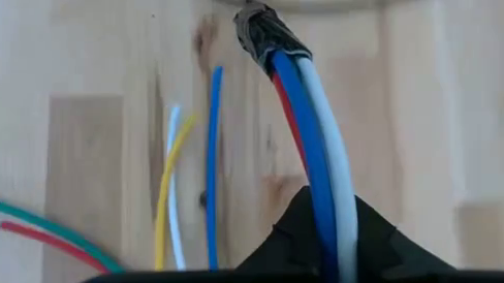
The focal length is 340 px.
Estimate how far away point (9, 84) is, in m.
0.206
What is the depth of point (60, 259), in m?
0.197
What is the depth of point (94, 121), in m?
0.209
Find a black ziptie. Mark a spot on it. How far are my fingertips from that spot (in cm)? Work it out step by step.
Where the fingertips would meet: pixel (330, 201), depth ~ 10.9 cm
Black ziptie: pixel (265, 36), depth ~ 9.5 cm
Ahead = object depth - fingertip depth = 9.5 - 10.9 = -1.4 cm
Right of the fingertips ~ -2.0 cm
Down from the fingertips ~ -4.9 cm
Straight-line distance = sqrt(ahead**2 + right**2 + down**2) = sqrt((-1.4)**2 + (-2.0)**2 + (-4.9)**2) = 5.5 cm
